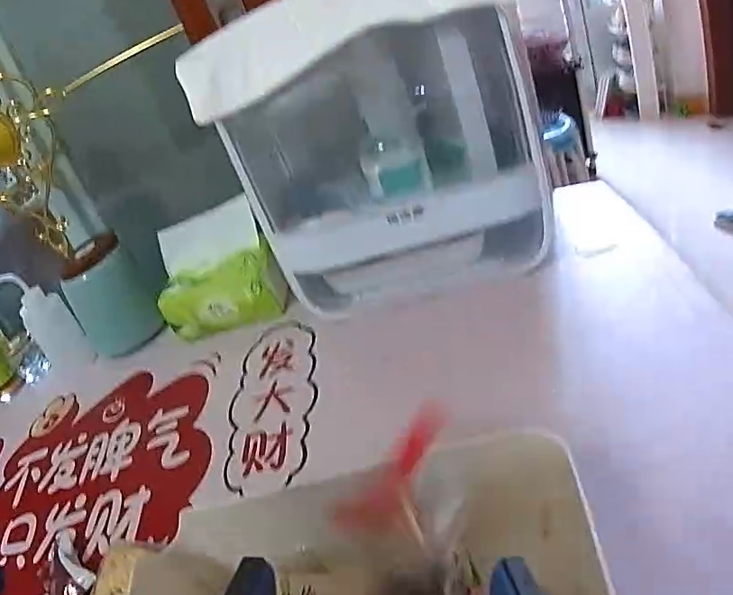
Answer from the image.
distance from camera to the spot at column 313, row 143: 45.1 cm
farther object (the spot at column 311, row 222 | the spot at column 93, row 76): the spot at column 93, row 76
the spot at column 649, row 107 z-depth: 263.0 cm
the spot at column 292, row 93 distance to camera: 42.4 cm
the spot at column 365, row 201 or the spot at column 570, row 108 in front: the spot at column 365, row 201
